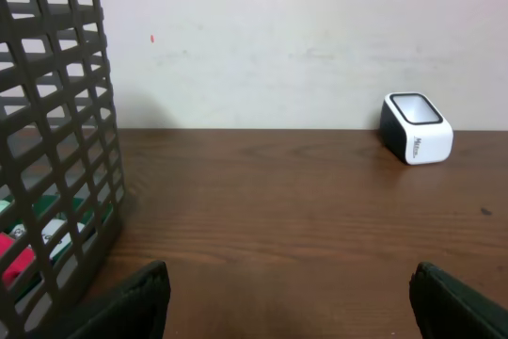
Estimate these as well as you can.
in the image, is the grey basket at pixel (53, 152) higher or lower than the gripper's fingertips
higher
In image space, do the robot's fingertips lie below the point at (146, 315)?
no
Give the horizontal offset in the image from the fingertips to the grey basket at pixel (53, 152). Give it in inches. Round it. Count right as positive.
-7
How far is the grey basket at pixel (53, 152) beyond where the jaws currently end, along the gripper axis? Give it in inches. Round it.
5
